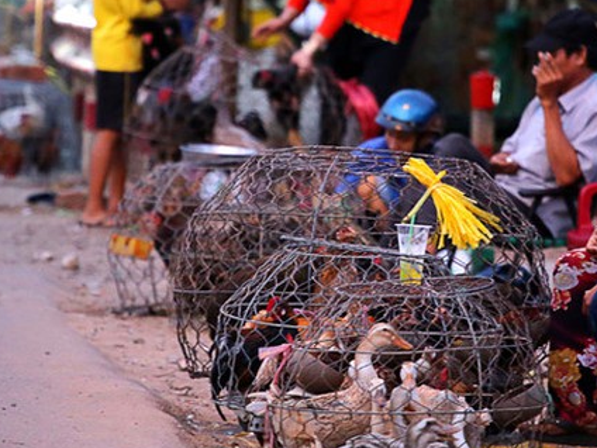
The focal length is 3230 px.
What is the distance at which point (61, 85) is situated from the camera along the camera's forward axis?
84.1ft

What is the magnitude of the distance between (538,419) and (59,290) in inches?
208

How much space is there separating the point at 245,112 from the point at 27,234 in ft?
5.05

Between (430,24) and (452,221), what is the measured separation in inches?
695

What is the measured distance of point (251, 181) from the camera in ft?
39.7

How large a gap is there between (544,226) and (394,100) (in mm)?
945

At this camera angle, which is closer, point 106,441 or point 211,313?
point 106,441

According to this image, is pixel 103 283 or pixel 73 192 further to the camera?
pixel 73 192

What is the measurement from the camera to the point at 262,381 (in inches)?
412

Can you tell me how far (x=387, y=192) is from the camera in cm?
1162

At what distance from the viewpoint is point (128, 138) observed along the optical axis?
815 inches

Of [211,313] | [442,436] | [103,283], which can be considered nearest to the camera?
[442,436]

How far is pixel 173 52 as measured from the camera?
64.7ft

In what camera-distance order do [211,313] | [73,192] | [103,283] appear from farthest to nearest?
[73,192] → [103,283] → [211,313]

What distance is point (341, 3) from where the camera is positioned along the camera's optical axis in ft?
59.2

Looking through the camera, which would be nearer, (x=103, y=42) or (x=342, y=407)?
(x=342, y=407)

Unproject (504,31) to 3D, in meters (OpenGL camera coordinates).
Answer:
(1.81, 1.69, -28.33)

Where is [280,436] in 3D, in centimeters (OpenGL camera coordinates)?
(-5, -65, -998)

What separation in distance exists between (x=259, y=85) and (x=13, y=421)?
8268mm

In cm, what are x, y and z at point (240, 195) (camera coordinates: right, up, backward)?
(-22, 11, -1227)

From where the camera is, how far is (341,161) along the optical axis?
37.9 feet

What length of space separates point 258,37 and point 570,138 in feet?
17.0

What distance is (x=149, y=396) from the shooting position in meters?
11.7
